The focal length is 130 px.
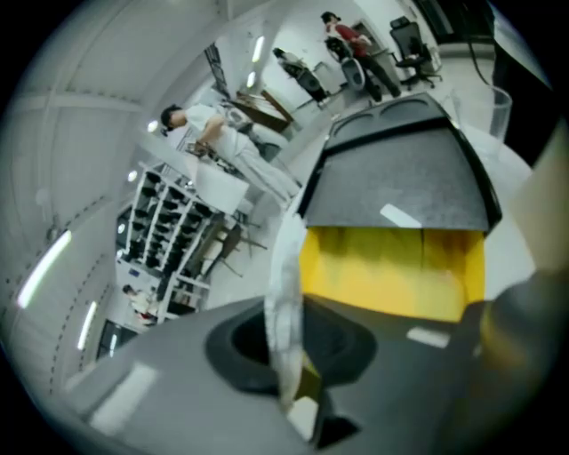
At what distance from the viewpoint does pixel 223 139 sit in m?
0.961

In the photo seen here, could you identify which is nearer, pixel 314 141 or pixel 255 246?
pixel 255 246

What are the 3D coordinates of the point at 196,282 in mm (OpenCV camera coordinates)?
(-1707, 1039, 2208)

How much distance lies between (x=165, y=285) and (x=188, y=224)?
124.0 centimetres

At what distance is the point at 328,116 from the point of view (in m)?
2.059

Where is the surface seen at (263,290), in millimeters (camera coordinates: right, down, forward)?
(-221, 633, 1287)

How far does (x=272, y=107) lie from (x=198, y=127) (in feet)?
11.794

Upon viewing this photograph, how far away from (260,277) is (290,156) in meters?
2.162

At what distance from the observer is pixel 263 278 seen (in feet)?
4.497

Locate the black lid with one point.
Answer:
(400, 179)

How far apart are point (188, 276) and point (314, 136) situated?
4.257 metres

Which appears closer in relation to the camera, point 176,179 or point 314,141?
point 176,179

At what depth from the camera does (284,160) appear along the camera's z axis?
2.363m

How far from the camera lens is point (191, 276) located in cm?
288.6

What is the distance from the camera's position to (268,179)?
4.136ft

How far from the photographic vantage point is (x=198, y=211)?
6.198ft

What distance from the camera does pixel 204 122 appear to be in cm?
79.0

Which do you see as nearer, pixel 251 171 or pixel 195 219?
pixel 251 171

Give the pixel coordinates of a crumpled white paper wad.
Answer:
[283, 285]
